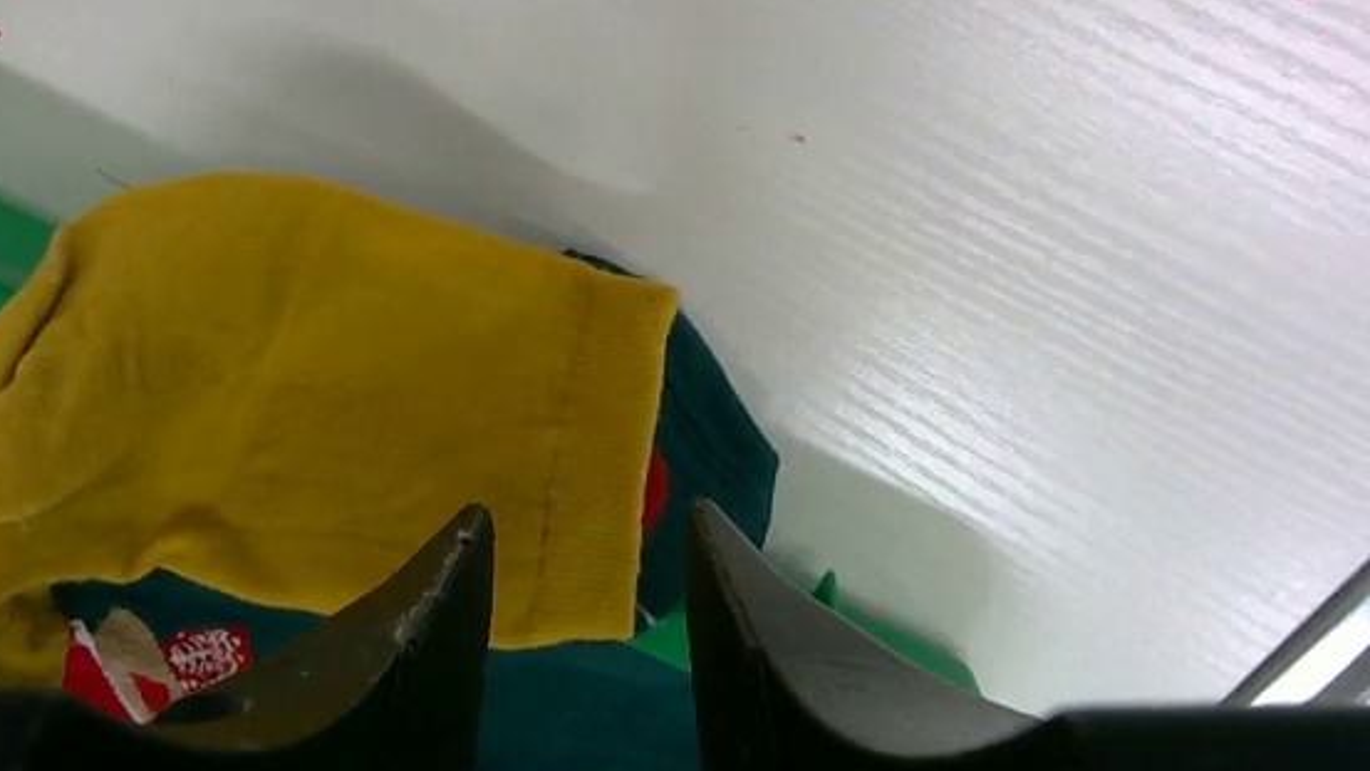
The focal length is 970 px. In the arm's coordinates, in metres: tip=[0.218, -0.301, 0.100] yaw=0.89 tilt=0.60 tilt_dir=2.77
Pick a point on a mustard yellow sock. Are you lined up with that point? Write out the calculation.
Mustard yellow sock: pixel (283, 397)
Going straight down, the gripper lands at: (615, 451)
Gap right in the picture ≈ -0.062 m
Gap up in the picture ≈ 0.009 m
Picture right, in the arm's axes = (cos(yaw), sin(yaw)) = (cos(0.89), sin(0.89)) = (0.629, 0.777)
Picture up, in the arm's axes = (-sin(yaw), cos(yaw)) = (-0.777, 0.629)
Move = gap right × picture right + gap up × picture up = -0.062 × (0.629, 0.777) + 0.009 × (-0.777, 0.629) = (-0.046, -0.043) m
New position = tip + move = (0.218, -0.301) + (-0.046, -0.043) = (0.172, -0.344) m
Length of the move = √((-0.046)² + (-0.043)²) = 0.063 m
Lined up (within 0.02 m)? 0.063 ≥ 0.02, so no
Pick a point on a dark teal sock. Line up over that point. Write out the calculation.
Dark teal sock: pixel (714, 449)
Going straight down, the gripper lands at: (615, 451)
Gap right in the picture ≈ 0.016 m
Gap up in the picture ≈ -0.008 m
Picture right, in the arm's axes = (cos(yaw), sin(yaw)) = (cos(0.89), sin(0.89)) = (0.629, 0.777)
Picture up, in the arm's axes = (-sin(yaw), cos(yaw)) = (-0.777, 0.629)
Move = gap right × picture right + gap up × picture up = 0.016 × (0.629, 0.777) + (-0.008) × (-0.777, 0.629) = (0.016, 0.007) m
New position = tip + move = (0.218, -0.301) + (0.016, 0.007) = (0.234, -0.294) m
Length of the move = √(0.016² + 0.007²) = 0.017 m
Already lined up (within 0.02 m)? 0.017 < 0.02, so yes
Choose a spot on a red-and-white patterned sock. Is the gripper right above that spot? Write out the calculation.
Red-and-white patterned sock: pixel (216, 655)
Going straight down, the gripper lands at: (615, 451)
Gap right in the picture ≈ -0.114 m
Gap up in the picture ≈ -0.079 m
Picture right, in the arm's axes = (cos(yaw), sin(yaw)) = (cos(0.89), sin(0.89)) = (0.629, 0.777)
Picture up, in the arm's axes = (-sin(yaw), cos(yaw)) = (-0.777, 0.629)
Move = gap right × picture right + gap up × picture up = -0.114 × (0.629, 0.777) + (-0.079) × (-0.777, 0.629) = (-0.010, -0.138) m
New position = tip + move = (0.218, -0.301) + (-0.010, -0.138) = (0.208, -0.439) m
Length of the move = √((-0.010)² + (-0.138)²) = 0.138 m
Lined up (within 0.02 m)? 0.138 ≥ 0.02, so no
